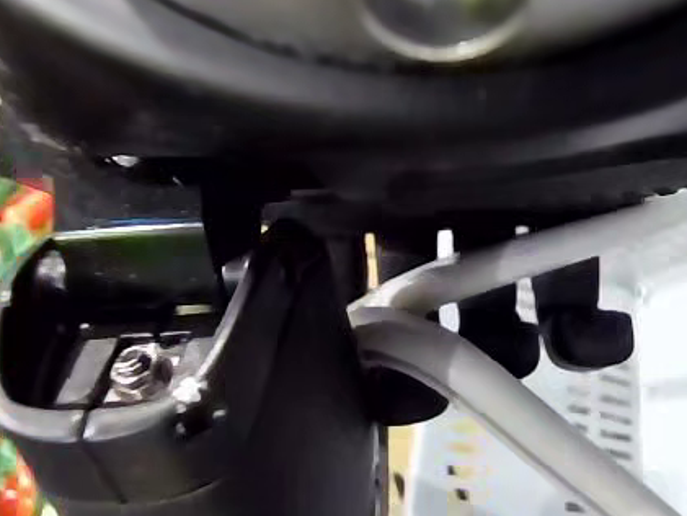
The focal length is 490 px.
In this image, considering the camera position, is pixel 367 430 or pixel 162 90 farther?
pixel 367 430

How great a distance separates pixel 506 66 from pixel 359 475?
65mm

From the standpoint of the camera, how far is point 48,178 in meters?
0.067

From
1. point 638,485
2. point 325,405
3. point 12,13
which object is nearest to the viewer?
point 12,13

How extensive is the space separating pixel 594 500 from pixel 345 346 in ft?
0.212

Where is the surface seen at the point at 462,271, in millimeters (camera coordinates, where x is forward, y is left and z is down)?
(97, -24, 3)

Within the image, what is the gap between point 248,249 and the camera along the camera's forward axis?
0.066 metres

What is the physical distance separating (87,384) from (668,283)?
409mm

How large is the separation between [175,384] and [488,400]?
0.195 feet

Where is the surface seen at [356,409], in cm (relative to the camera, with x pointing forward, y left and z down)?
(8.2, -0.2, 2.6)

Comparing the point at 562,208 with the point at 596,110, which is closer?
the point at 596,110

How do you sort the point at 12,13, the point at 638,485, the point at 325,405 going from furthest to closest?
the point at 638,485 → the point at 325,405 → the point at 12,13

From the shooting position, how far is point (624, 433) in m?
0.328

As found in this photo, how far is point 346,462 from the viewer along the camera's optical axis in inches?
2.95

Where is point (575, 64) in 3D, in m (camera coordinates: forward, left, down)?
(0.049, -0.024, -0.020)

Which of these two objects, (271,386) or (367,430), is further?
(367,430)

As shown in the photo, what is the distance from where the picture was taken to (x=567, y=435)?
9.2 cm

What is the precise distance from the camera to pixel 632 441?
1.078 ft

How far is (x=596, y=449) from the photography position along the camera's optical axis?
0.094 metres

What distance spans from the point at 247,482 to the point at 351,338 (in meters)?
0.034

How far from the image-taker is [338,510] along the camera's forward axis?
2.82 inches

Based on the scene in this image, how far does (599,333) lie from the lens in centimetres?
12.3
